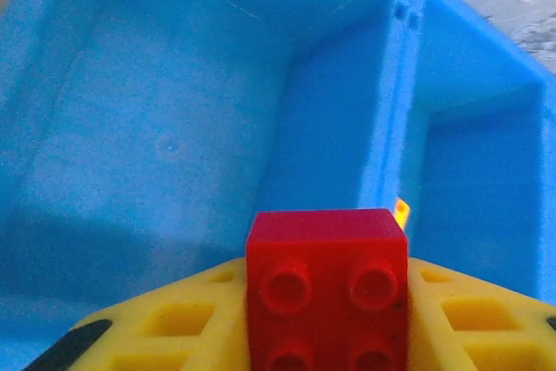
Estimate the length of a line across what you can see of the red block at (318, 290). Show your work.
True size ~ 3.0 cm
Endpoints: (247, 290), (406, 290)
Size in pixels = 406 - 247 = 159 px
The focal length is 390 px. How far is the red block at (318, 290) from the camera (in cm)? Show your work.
Depth = focal length * true size / size in pixels = 390 * 3.0 / 159 = 7.4 cm
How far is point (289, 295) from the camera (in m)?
0.07
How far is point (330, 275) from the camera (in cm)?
7.3
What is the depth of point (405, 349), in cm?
7.4
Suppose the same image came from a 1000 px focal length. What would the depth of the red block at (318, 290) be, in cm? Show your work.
Depth = focal length * true size / size in pixels = 1000 * 3.0 / 159 = 18.9 cm
